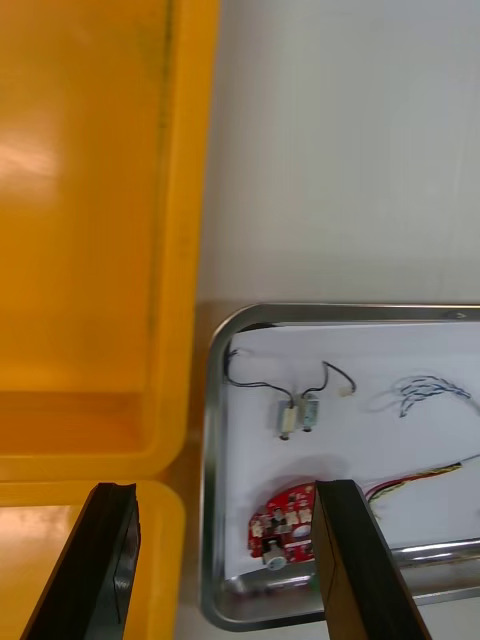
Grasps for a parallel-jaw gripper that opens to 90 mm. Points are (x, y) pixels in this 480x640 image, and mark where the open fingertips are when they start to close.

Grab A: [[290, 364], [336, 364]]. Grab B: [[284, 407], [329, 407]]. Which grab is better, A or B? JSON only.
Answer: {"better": "B", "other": "misses"}

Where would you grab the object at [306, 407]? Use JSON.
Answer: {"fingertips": [[286, 410], [327, 407]]}

